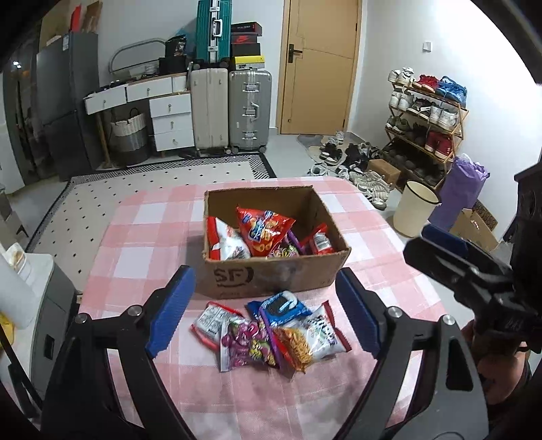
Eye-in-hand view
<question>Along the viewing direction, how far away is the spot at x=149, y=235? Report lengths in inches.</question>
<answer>18.9 in</answer>
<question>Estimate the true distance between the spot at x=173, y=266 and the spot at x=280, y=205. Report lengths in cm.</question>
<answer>27.7 cm</answer>
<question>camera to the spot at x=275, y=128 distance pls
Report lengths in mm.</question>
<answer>2650 mm</answer>
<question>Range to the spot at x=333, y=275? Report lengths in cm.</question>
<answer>37.5 cm</answer>
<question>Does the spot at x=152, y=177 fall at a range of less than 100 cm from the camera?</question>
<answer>No</answer>
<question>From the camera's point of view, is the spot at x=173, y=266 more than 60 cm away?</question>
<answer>No</answer>
